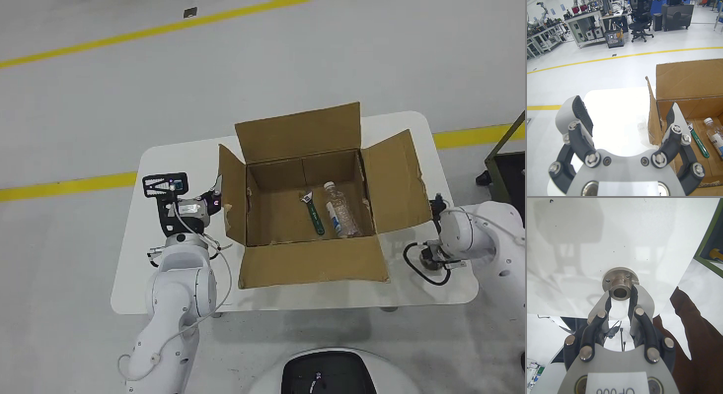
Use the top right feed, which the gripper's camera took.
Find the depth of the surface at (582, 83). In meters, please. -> Estimated at 1.77 m.
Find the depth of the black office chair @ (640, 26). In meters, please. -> Estimated at 2.43 m.
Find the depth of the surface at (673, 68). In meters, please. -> Estimated at 0.26 m.
